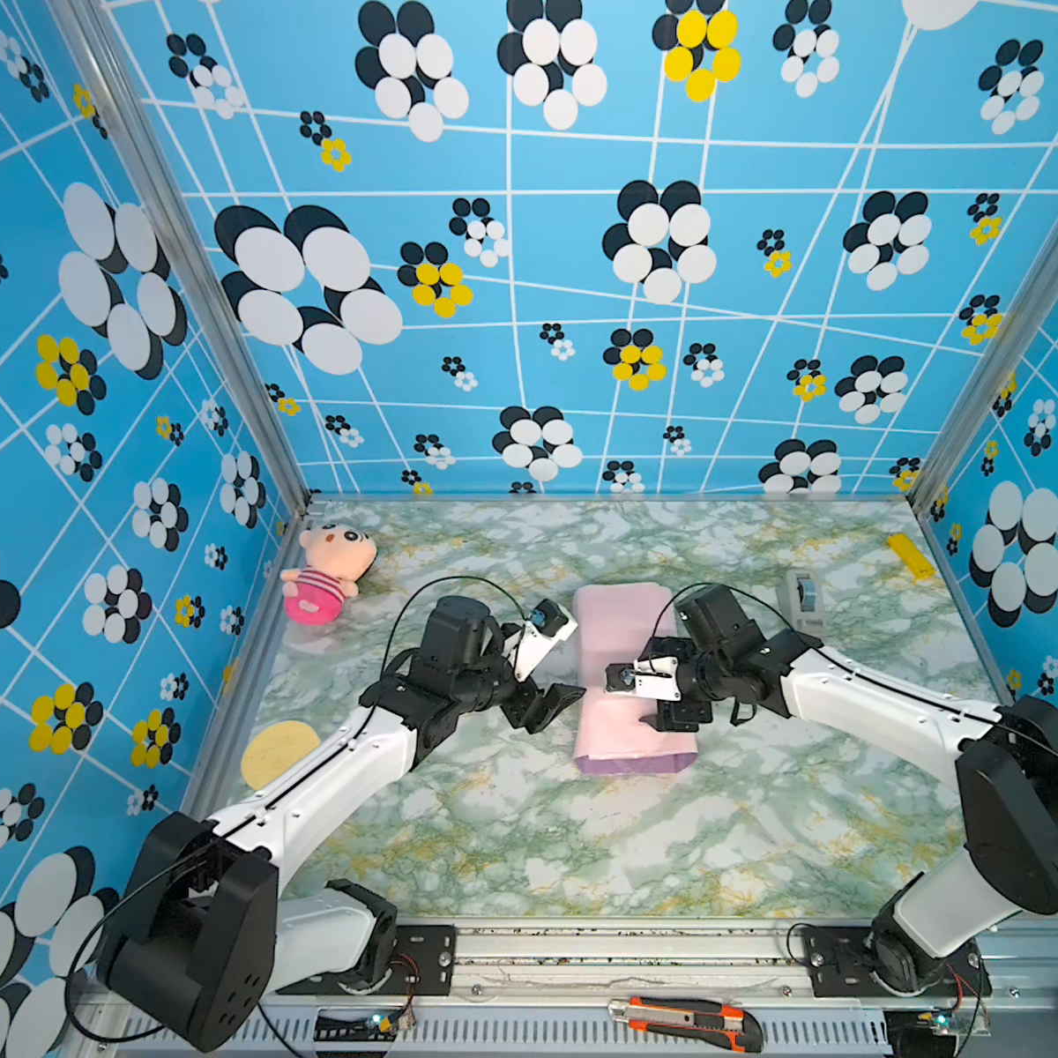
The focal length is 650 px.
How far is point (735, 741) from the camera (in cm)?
92.7
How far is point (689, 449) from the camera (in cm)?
119.1
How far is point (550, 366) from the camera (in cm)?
105.7
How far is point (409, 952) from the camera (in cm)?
75.6
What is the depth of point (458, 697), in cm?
65.1
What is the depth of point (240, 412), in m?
1.069
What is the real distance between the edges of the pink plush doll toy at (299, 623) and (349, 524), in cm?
17.6
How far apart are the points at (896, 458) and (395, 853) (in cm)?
106.9
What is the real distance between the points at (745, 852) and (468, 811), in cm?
36.4
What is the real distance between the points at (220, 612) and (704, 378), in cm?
86.6
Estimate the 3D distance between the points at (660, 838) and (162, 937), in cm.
58.0
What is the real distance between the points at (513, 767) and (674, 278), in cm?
73.9
